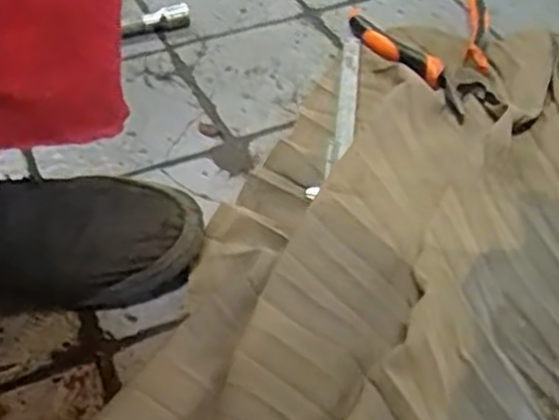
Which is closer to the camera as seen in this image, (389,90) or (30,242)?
(30,242)

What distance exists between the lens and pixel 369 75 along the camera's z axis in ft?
2.202

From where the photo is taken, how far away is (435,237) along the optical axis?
522 mm

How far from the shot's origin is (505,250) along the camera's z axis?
526 mm

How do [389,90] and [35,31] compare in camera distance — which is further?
[389,90]

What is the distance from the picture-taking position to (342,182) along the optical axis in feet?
1.832

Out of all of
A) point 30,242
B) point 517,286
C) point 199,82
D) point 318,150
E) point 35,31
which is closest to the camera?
point 35,31

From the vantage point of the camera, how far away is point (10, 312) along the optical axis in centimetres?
49.0

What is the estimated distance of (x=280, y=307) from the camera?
1.567 ft

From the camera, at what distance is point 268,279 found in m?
0.493

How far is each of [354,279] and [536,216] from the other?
0.159 m

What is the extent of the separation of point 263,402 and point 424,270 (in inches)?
5.75

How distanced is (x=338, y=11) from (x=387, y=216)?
1.000ft

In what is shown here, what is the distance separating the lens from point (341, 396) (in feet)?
1.439

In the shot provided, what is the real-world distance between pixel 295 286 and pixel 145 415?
0.422ft

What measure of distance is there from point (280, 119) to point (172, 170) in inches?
4.17

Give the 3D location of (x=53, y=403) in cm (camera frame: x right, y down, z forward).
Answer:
(-13.9, 11.9, 45.4)

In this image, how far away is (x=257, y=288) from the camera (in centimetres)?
49.0

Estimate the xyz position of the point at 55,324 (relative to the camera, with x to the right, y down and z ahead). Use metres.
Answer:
(-0.150, 0.076, 0.494)

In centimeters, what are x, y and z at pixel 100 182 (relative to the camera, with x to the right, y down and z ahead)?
(-12.7, -1.9, 52.8)

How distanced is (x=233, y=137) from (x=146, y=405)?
26.6 cm

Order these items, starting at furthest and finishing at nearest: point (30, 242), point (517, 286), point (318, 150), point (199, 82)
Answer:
point (199, 82) > point (318, 150) > point (517, 286) > point (30, 242)
